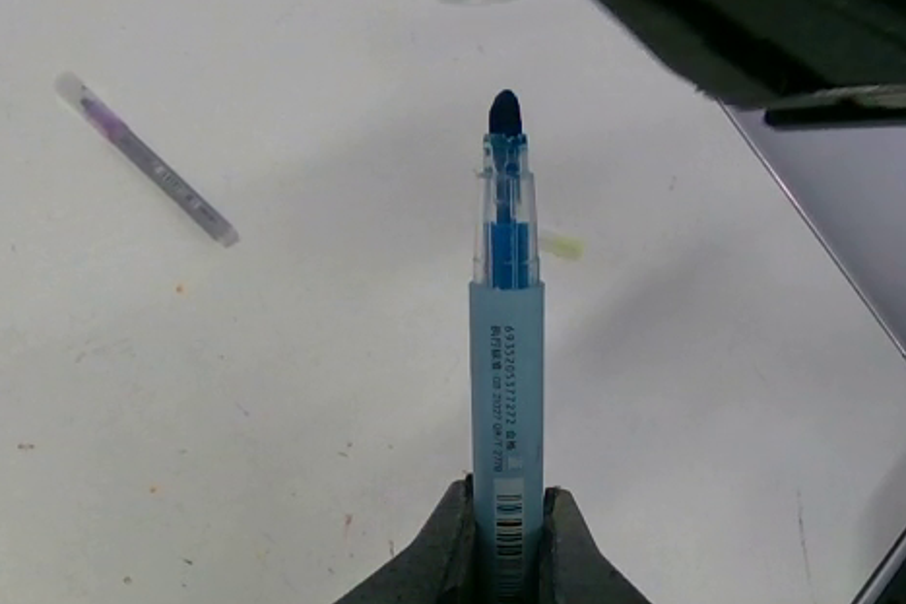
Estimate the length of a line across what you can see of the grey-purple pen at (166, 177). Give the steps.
Actual size ~ 12.8 cm
Opposite edges: (58, 77), (235, 242)
Size in pixels = sqrt((235 - 58)**2 + (242 - 77)**2) = 242 px
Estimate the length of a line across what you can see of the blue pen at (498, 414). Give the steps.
Actual size ~ 1.1 cm
Opposite edges: (472, 414), (544, 414)
Size in pixels = 544 - 472 = 72 px
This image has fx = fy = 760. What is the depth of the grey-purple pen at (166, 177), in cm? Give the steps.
Distance from the camera = focal length * actual size / size in pixels = 760 * 12.8 / 242 = 40.2 cm
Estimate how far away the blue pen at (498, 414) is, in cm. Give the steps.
Distance from the camera = focal length * actual size / size in pixels = 760 * 1.1 / 72 = 11.6 cm
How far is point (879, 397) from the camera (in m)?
0.65
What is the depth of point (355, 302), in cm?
44.4
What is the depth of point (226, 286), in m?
0.41
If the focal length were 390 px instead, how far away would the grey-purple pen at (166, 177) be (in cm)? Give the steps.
Distance from the camera = focal length * actual size / size in pixels = 390 * 12.8 / 242 = 20.6 cm
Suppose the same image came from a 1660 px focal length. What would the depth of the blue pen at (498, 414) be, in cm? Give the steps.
Distance from the camera = focal length * actual size / size in pixels = 1660 * 1.1 / 72 = 25.4 cm
